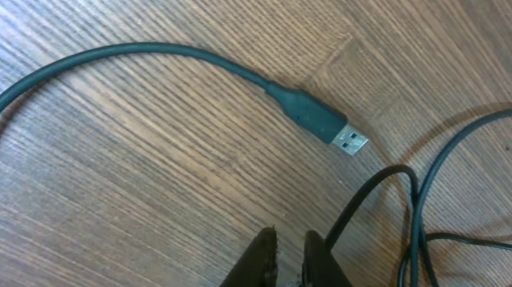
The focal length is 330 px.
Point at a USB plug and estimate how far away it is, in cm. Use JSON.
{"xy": [314, 115], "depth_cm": 14.1}
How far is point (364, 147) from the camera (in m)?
0.162
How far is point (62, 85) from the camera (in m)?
0.124
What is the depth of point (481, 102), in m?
0.172
